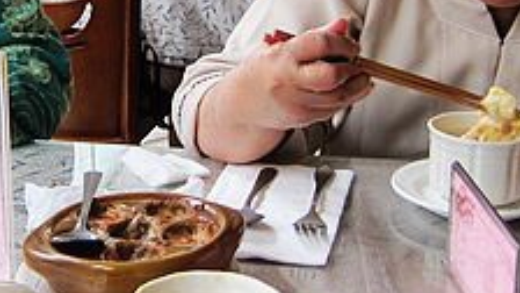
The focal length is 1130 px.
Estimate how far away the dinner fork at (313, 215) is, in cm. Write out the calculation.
Opposite edges: (332, 169), (306, 235)
Real span parallel to the image plane ≈ 7.4 cm
Span in pixels = √((332 − 306)² + (235 − 169)²) = 71 px
Depth = focal length × real span / span in pixels = 1130 × 7.4 / 71 = 117.8 cm
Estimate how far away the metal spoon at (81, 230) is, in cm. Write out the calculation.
Opposite edges: (101, 172), (60, 253)
Real span parallel to the image plane ≈ 8.0 cm
Span in pixels = √((101 − 60)² + (253 − 172)²) = 91 px
Depth = focal length × real span / span in pixels = 1130 × 8.0 / 91 = 99.3 cm
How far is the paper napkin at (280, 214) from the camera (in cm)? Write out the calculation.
Opposite edges: (208, 197), (348, 197)
Real span parallel to the image plane ≈ 14.9 cm
Span in pixels = 348 − 208 = 140 px
Depth = focal length × real span / span in pixels = 1130 × 14.9 / 140 = 120.3 cm
